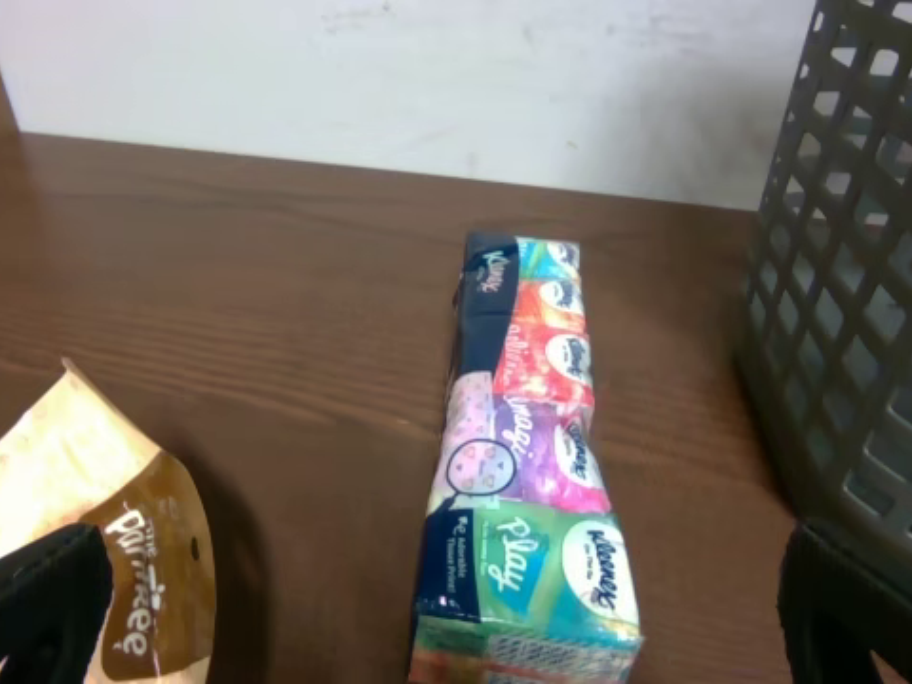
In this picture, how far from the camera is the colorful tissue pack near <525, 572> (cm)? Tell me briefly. Close to 20.3 cm.
